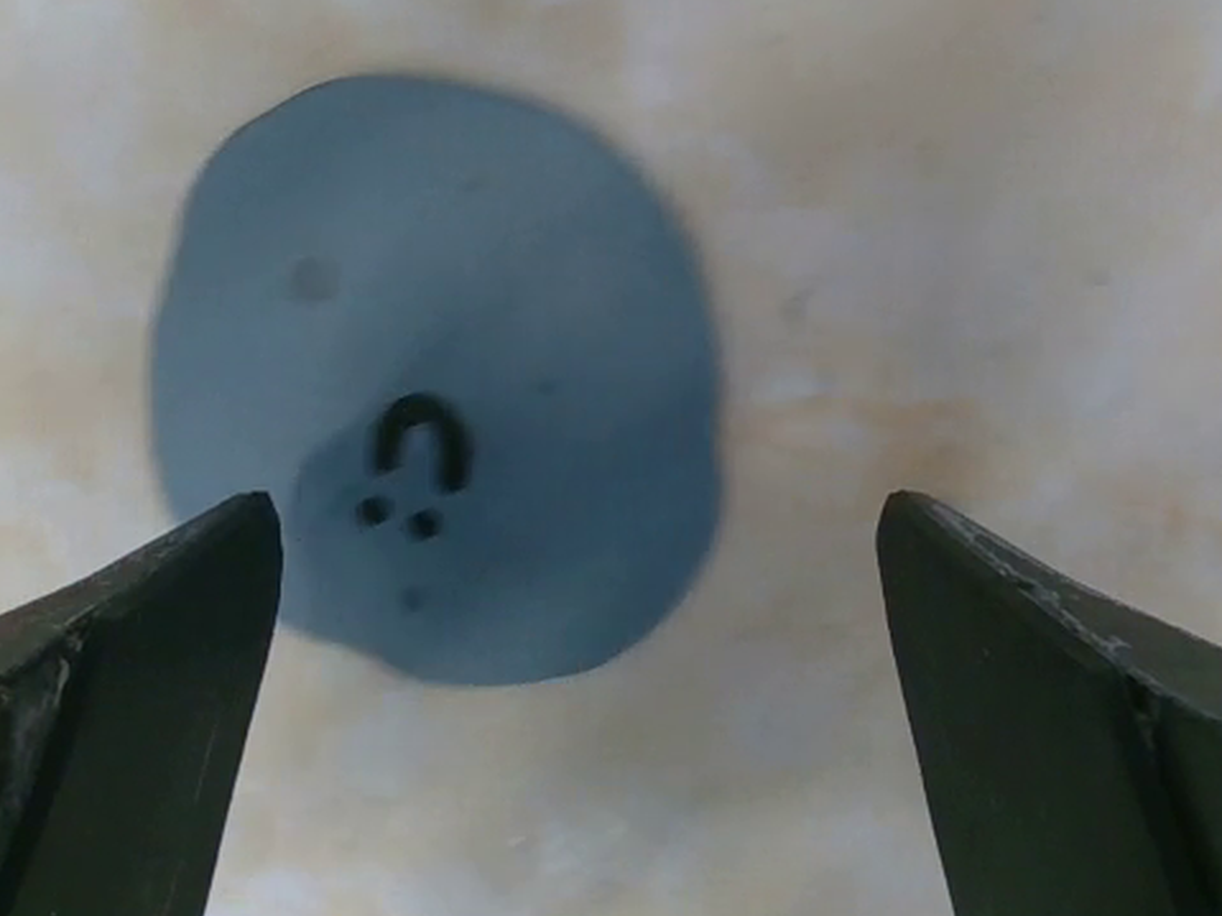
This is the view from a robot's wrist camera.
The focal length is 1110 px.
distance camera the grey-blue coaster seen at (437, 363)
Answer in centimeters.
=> 15.7
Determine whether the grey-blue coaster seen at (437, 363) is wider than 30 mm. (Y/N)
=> Y
